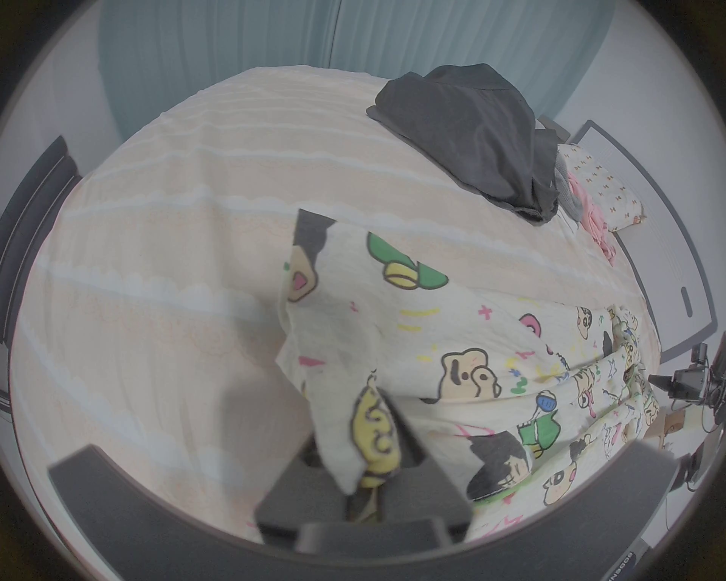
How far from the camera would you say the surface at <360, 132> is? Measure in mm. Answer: 206
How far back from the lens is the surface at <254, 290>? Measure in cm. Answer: 9.5
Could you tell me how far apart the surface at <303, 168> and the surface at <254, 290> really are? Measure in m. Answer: 0.119
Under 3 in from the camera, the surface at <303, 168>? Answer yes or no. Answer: no
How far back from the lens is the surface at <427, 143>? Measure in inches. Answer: 7.7
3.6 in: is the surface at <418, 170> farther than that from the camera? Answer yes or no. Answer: yes
